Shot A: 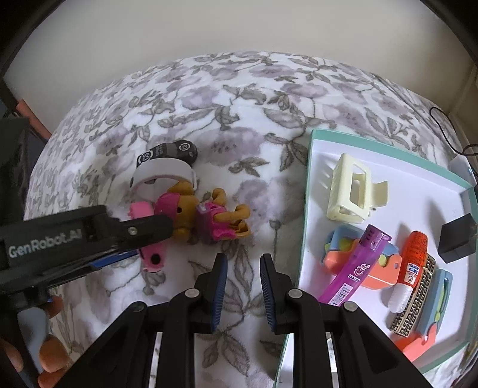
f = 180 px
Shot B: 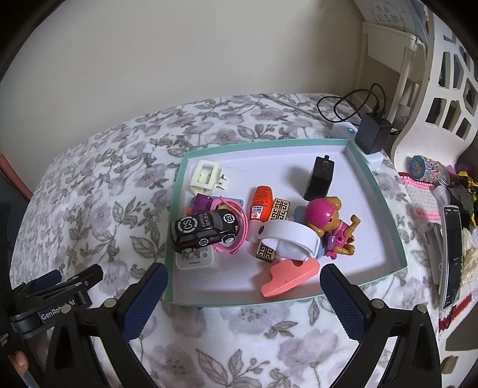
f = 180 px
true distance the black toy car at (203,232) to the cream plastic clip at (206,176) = 11.2 cm.
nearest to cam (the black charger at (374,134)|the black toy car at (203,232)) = The black toy car.
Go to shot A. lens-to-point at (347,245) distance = 11.9 cm.
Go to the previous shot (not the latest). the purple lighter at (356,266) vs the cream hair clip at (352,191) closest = The purple lighter.
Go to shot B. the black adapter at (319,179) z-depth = 20.9 cm.
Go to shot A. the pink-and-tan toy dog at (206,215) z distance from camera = 13.5 cm.
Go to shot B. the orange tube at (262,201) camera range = 23.1 cm.
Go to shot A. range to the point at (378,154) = 14.9 cm.
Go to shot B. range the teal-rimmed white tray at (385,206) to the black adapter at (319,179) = 11.4 cm.
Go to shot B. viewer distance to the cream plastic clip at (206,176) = 25.9 cm.
